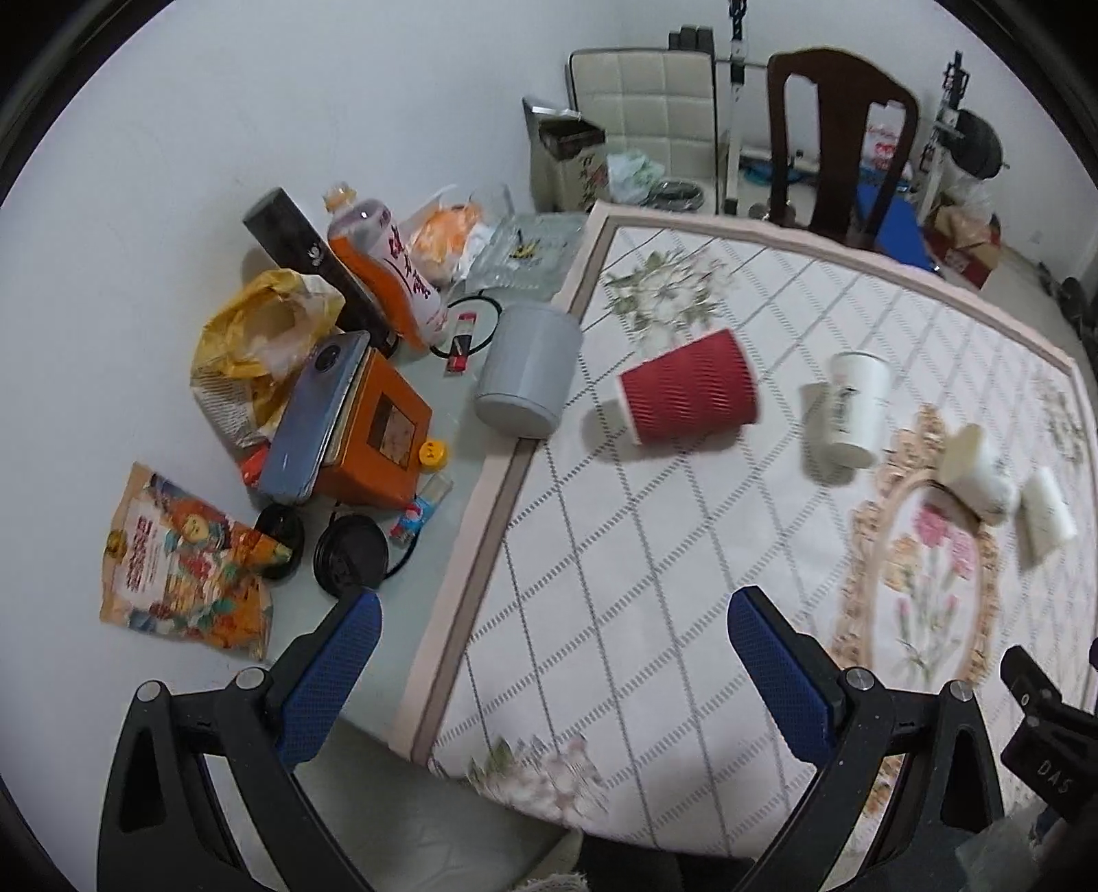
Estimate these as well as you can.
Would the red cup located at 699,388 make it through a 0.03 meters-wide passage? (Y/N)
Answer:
N
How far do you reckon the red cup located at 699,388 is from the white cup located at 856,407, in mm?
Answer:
141 millimeters
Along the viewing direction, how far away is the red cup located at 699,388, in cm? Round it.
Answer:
30 centimeters
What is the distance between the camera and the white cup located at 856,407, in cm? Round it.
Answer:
28 centimeters
